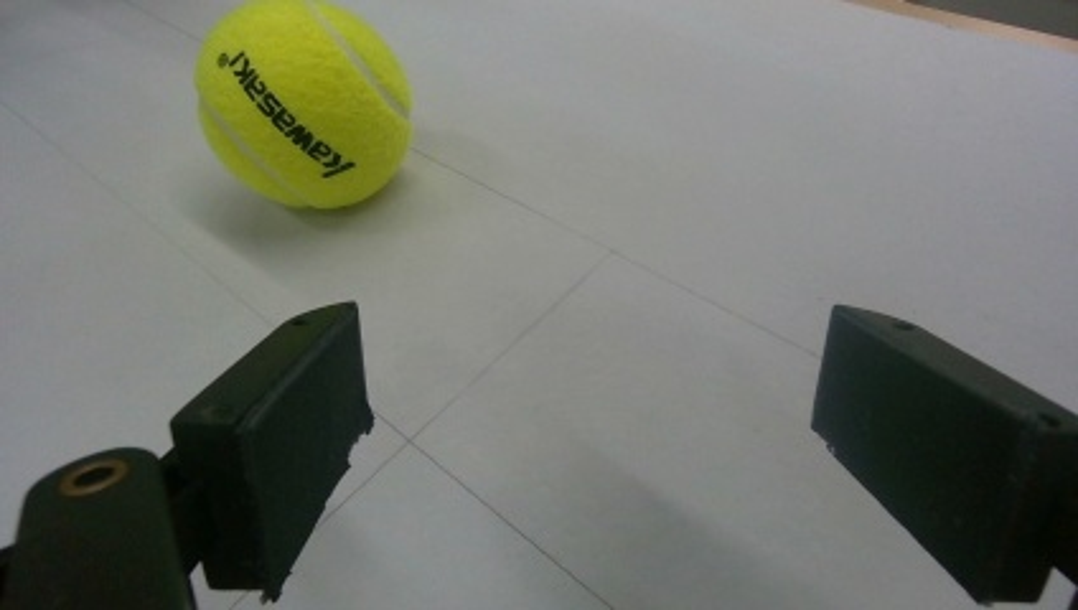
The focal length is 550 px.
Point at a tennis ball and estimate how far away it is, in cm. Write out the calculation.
Location: (301, 82)
Endpoints: (199, 104), (410, 104)
Span in pixels = 410 - 199 = 211 px
Actual span ~ 6.1 cm
Depth = focal length * actual span / span in pixels = 550 * 6.1 / 211 = 15.9 cm
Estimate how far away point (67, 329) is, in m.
0.16
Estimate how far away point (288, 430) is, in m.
0.07
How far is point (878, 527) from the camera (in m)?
0.13
